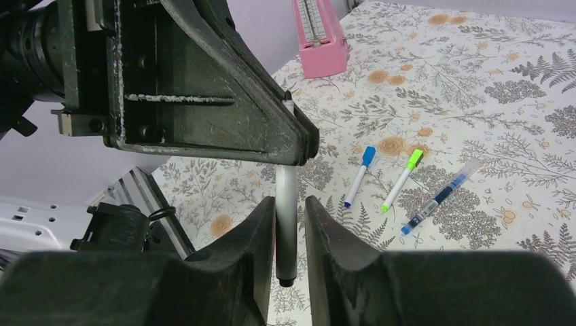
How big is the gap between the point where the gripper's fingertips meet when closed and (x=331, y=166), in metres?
0.336

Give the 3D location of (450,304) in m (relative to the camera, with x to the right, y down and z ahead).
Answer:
(0.017, 0.015, 0.031)

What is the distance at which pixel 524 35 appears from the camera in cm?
50.6

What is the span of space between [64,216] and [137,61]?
318mm

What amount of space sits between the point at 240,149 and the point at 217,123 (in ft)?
0.054

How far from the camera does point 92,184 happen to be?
2.119ft

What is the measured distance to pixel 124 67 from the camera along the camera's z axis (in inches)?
4.86

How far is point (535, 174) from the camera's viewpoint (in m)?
0.358

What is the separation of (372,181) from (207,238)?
277 mm

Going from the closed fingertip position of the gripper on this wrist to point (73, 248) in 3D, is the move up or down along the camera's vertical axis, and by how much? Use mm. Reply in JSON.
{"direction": "down", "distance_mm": 77}

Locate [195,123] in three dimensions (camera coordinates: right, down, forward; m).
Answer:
(-0.042, -0.019, 0.131)

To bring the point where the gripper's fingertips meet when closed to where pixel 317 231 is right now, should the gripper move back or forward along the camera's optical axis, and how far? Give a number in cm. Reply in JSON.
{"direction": "back", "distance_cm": 5.2}

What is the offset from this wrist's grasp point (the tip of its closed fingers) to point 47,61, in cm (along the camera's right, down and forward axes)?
(-12.4, -7.2, 0.0)

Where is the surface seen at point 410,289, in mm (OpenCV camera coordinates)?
(13, 14, 32)

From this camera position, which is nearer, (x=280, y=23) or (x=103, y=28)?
(x=103, y=28)

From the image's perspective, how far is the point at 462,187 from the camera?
0.382m

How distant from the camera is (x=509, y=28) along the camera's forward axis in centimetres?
52.9

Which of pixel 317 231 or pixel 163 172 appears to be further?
pixel 163 172

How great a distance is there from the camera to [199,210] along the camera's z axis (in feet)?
1.726

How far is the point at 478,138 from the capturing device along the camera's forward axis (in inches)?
16.36

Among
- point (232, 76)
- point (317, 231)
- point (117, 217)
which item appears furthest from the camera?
point (117, 217)

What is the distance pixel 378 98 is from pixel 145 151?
48.1cm

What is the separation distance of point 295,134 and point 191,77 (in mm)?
55

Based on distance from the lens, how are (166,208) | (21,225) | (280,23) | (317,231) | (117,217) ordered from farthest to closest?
(280,23) → (166,208) → (117,217) → (21,225) → (317,231)

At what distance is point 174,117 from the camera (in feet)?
0.442

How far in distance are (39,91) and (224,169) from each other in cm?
39.9

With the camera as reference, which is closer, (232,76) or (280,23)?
(232,76)
